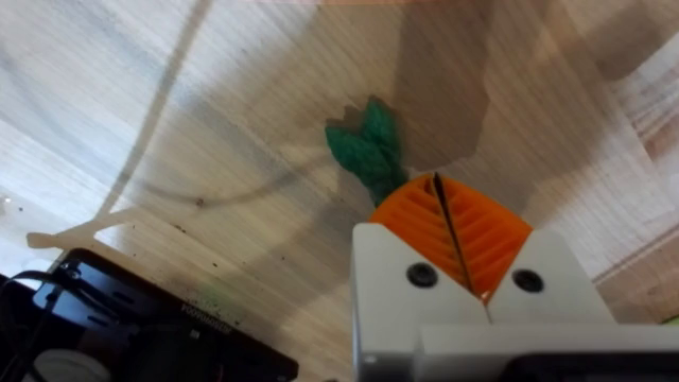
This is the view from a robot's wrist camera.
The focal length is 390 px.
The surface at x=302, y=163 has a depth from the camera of 0.21 meters.
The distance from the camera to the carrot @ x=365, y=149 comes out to 0.20 meters.
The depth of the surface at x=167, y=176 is 0.22 meters.
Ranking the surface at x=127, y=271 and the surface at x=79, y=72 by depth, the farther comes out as the surface at x=127, y=271.
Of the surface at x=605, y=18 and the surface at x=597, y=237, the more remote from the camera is the surface at x=597, y=237.
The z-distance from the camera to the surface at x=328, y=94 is 0.19 meters.
